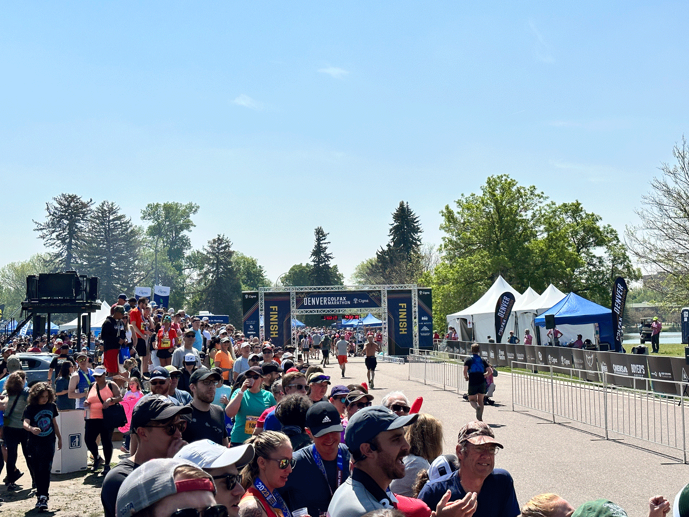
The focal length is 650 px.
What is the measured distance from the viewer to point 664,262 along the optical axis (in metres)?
43.9

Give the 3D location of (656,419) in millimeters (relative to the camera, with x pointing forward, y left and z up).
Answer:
(13092, -6318, -3268)

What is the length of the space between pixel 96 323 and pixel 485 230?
33320 mm

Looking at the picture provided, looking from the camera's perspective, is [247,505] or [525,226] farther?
[525,226]

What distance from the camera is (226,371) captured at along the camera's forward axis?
1326 centimetres

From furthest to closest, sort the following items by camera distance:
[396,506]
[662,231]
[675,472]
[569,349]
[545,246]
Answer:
[545,246] > [662,231] > [569,349] > [675,472] > [396,506]

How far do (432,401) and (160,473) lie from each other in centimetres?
1719

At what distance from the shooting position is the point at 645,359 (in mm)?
18588

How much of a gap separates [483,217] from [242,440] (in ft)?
174

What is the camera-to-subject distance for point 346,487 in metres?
3.04

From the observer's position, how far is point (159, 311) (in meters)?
21.5

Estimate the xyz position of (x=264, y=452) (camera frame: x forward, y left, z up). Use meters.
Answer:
(3.76, 0.46, -1.12)

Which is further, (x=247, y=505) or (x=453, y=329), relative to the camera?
(x=453, y=329)

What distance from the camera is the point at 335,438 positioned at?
4185 millimetres

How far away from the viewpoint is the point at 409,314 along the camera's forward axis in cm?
4564

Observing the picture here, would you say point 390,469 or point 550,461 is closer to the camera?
point 390,469

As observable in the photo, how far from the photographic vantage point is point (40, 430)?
28.2 feet

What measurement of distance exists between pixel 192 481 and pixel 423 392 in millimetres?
19649

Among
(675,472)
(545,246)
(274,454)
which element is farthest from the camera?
(545,246)

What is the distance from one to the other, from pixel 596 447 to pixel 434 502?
28.8ft

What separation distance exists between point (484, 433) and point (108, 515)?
7.16ft

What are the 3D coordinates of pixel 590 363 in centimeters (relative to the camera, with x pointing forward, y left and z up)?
(2252, -854, -364)

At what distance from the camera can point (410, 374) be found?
91.7 ft
